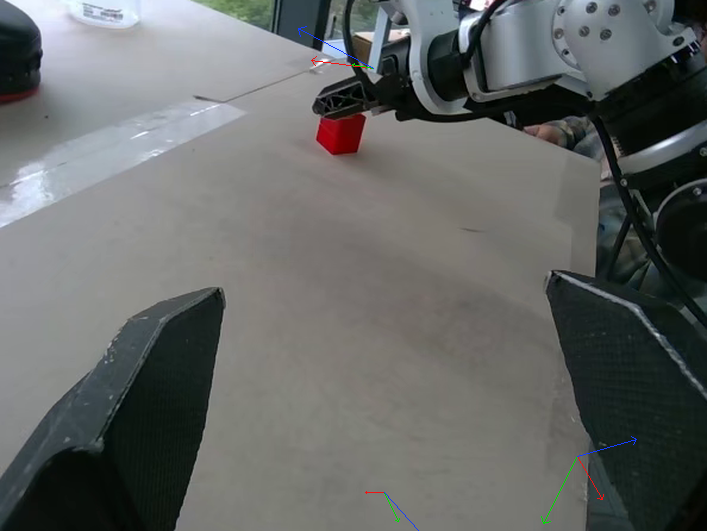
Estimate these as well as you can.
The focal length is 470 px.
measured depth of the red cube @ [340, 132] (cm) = 43
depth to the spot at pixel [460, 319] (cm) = 30
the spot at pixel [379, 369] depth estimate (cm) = 25
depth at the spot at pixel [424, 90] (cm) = 32
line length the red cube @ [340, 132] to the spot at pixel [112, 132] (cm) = 19
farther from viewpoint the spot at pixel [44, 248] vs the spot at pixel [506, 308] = spot at pixel [506, 308]
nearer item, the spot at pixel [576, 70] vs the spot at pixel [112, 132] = spot at pixel [576, 70]
